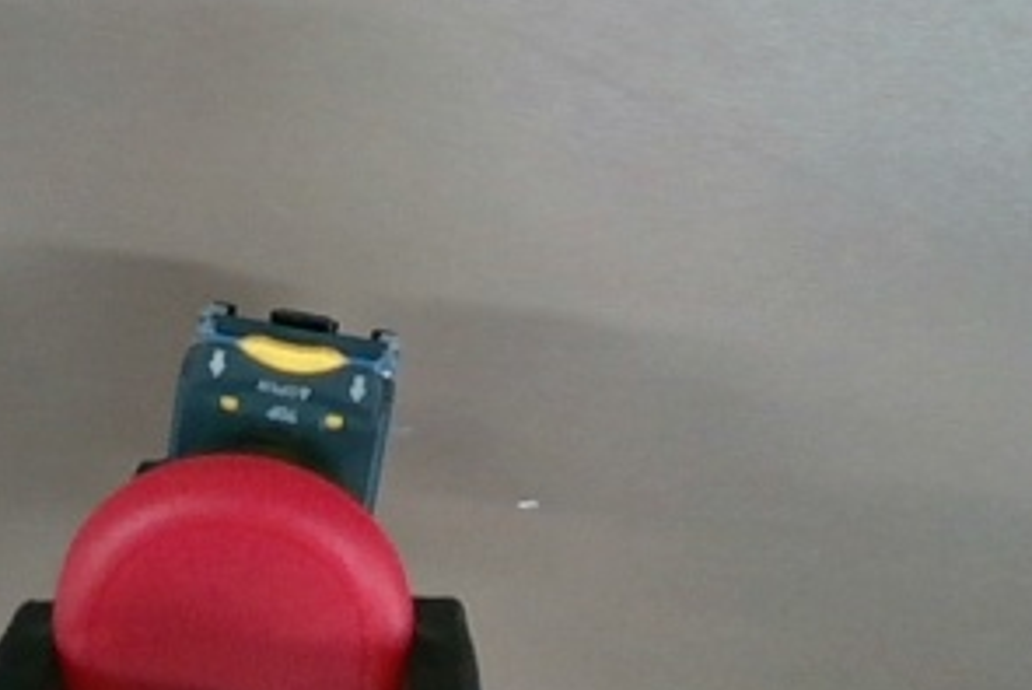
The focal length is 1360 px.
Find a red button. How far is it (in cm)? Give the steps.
Position in the image: (232, 614)
Edge pixels: (57, 632), (411, 632)
Apparent size = 411 − 57 = 354 px
True size ≈ 3.6 cm
Depth = focal length × true size ÷ apparent size = 1360 × 3.6 ÷ 354 = 13.8 cm
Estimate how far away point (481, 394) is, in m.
0.257
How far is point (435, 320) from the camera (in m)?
0.255
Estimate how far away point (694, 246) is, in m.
0.252
